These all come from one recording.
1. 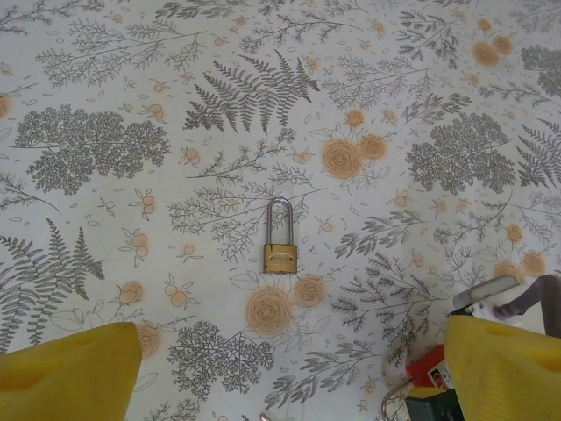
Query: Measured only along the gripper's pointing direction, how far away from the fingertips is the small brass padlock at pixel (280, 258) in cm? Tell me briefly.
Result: Around 18.7 centimeters forward.
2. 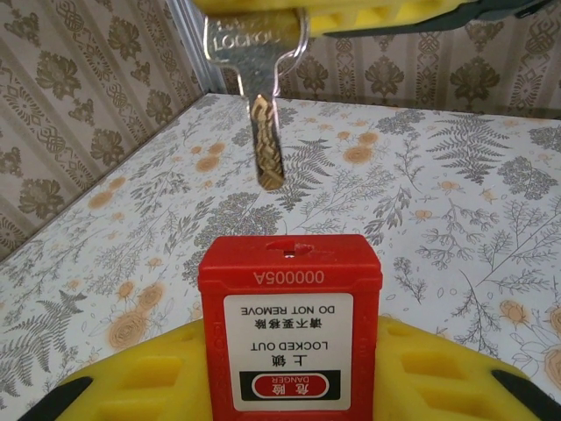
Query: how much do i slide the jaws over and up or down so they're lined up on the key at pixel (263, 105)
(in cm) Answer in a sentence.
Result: Move the gripper 0.7 centimeters left and 5.9 centimeters up.
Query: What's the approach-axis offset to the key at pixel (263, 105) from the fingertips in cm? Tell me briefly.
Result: 1.6 centimeters along the approach axis.
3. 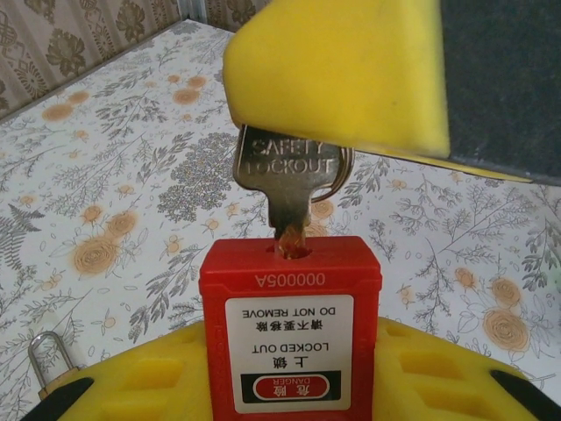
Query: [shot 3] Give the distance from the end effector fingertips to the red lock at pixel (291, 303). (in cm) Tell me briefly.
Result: Around 2.5 centimeters to the red lock at pixel (291, 303).
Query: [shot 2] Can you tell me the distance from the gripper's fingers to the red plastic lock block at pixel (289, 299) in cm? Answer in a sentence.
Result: It's 2.6 centimeters.
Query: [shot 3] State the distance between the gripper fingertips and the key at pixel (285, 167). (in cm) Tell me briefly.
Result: About 4.9 centimeters straight-line.
